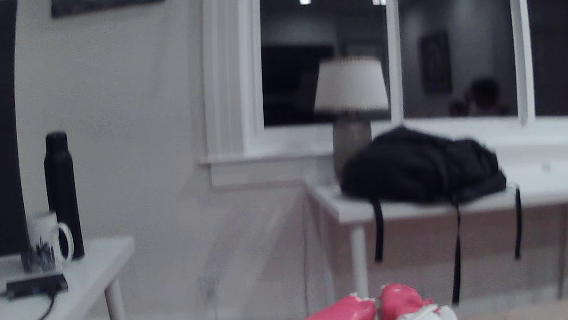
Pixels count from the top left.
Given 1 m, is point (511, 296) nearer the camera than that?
Nope.
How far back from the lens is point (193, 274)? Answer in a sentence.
Judging by eye, point (193, 274) is 1.69 m from the camera.
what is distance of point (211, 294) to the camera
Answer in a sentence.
The camera sees point (211, 294) at a depth of 1.70 m.
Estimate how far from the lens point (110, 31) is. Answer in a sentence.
The depth of point (110, 31) is 1.59 m.
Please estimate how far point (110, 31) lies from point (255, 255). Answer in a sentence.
The 3D distance between point (110, 31) and point (255, 255) comes to 0.84 m.
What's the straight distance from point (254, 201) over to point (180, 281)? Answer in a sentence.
Between point (254, 201) and point (180, 281), the distance is 0.35 m.
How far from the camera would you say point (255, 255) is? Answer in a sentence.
From the viewpoint of this photo, point (255, 255) is 1.70 m away.
